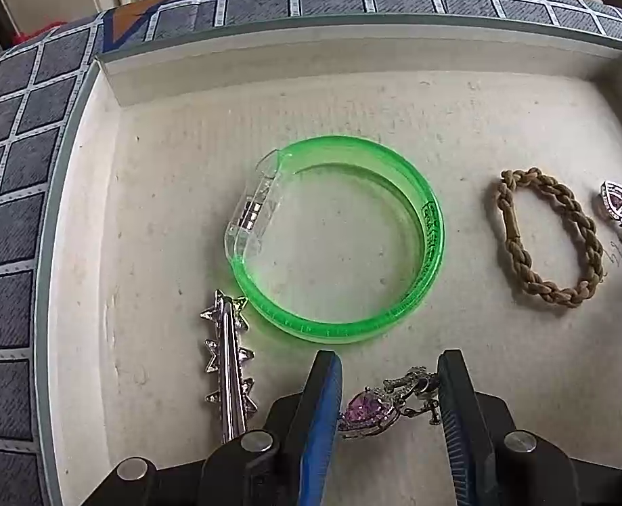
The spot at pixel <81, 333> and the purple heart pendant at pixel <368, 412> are 11 centimetres apart.
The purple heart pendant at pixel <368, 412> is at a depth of 12 centimetres.
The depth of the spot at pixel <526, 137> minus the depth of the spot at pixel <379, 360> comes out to 4 centimetres.
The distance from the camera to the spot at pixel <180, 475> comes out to 7 centimetres.
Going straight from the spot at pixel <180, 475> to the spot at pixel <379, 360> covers 8 centimetres.
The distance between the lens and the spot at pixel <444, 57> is 18 centimetres.
